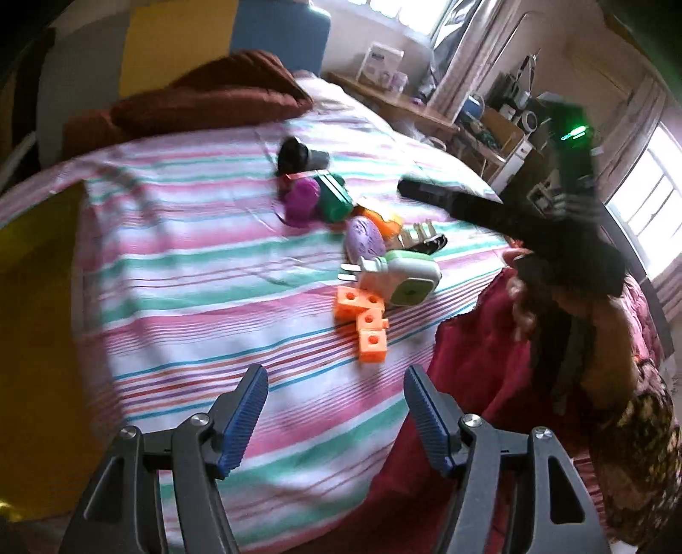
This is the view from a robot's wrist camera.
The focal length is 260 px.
the spot at column 364, row 184 depth estimate ... 37.0 centimetres
the spot at column 419, row 86 camera distance ... 116.9 centimetres
the spot at column 205, row 329 rearward offset from the spot at column 559, row 283 ... 6.3 centimetres
closer: the spot at column 268, row 123 or the spot at column 361, row 393 ... The spot at column 361, row 393
the spot at column 477, row 231 camera depth ... 41.4 centimetres
